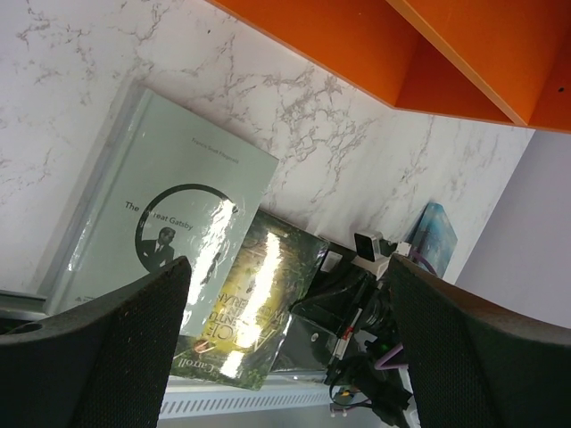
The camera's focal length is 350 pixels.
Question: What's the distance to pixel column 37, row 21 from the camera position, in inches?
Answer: Around 10.0 in

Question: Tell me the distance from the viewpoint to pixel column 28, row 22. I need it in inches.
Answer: Around 9.8 in

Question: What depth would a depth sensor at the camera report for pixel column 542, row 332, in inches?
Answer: Around 2.6 in

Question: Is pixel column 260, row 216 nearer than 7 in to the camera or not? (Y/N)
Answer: N

